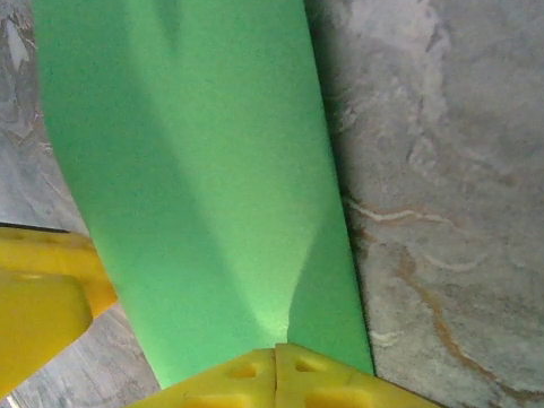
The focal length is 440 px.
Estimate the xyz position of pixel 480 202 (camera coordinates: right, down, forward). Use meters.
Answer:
(0.026, 0.000, 0.054)

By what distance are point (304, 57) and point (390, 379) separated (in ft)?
0.176

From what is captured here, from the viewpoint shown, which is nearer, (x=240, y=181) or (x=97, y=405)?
(x=240, y=181)

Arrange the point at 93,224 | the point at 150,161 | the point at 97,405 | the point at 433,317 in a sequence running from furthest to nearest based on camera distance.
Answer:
the point at 97,405 > the point at 93,224 > the point at 150,161 > the point at 433,317

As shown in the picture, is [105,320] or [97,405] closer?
[105,320]

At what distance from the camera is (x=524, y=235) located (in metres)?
0.051

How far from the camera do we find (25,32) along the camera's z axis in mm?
157

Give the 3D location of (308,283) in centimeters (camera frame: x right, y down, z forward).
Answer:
(0.6, 1.4, 7.9)

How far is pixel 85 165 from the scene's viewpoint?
0.403ft

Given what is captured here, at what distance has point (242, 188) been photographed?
82 mm

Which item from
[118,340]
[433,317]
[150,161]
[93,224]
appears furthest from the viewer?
[118,340]

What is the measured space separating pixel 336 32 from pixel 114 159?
7.1 centimetres

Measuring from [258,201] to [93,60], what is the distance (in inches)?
2.28

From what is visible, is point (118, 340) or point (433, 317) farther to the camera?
point (118, 340)

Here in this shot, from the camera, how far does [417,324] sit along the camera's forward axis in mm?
66

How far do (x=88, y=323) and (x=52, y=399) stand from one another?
0.291m

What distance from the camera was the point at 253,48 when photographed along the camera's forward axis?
7.0cm

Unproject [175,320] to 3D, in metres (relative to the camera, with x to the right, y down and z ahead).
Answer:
(-0.026, 0.031, 0.119)

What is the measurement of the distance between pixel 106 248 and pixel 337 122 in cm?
9.2

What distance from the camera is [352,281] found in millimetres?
72

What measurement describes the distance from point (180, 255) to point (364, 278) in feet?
0.164

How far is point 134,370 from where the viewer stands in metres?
0.175

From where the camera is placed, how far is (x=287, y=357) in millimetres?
82
